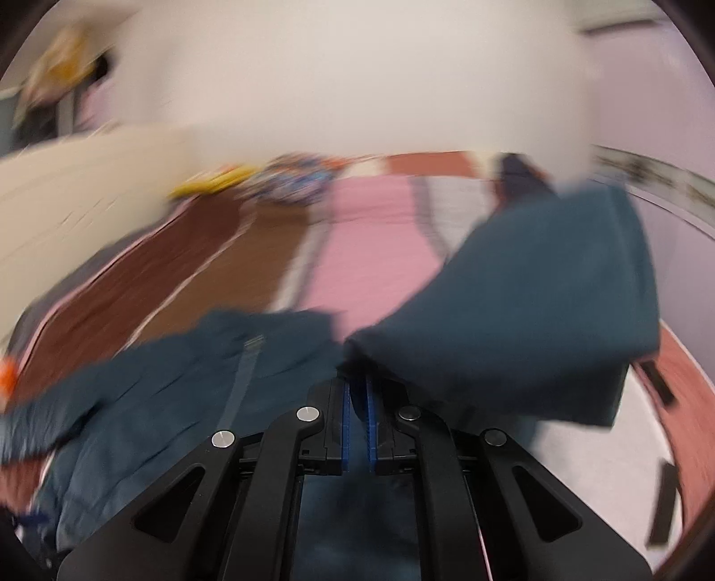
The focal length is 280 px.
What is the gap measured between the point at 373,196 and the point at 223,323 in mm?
841

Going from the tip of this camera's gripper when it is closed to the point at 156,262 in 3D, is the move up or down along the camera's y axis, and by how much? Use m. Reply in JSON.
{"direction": "up", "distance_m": 0.129}

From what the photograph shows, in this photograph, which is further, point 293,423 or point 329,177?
point 329,177

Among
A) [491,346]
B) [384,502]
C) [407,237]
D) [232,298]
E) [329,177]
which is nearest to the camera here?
[491,346]

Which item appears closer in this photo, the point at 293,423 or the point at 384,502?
the point at 293,423

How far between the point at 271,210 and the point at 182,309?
2.132ft

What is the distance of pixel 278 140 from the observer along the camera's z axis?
132.6 cm

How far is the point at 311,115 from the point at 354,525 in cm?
161.1

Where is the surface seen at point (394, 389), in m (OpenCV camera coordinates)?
(0.014, 0.036, 0.093)

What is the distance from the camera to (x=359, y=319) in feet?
1.65

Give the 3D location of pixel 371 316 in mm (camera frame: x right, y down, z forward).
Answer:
(28, 50, 511)

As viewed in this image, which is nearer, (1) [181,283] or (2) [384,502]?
(2) [384,502]

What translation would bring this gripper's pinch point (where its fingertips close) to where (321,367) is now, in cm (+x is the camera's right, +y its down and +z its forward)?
(-5.1, 7.4, 24.8)

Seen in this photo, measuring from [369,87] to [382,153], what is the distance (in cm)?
40.1

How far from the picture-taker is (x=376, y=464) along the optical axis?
0.219 feet

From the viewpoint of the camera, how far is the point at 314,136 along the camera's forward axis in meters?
1.32

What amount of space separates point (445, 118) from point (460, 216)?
67.1cm

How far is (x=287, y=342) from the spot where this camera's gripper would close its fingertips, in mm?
309

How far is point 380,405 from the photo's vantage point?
0.284 feet

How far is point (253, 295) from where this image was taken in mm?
597

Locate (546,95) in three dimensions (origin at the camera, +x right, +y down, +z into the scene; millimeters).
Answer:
(1219, -1239, 1096)

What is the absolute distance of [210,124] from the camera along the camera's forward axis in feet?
4.11

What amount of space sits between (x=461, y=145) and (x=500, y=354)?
1.60 metres

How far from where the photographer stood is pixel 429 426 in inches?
2.86

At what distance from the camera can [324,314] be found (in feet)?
1.69

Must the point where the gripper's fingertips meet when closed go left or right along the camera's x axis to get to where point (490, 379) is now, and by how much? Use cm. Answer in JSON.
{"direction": "right", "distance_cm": 3.9}

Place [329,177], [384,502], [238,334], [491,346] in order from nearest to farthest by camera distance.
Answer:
[491,346] → [384,502] → [238,334] → [329,177]
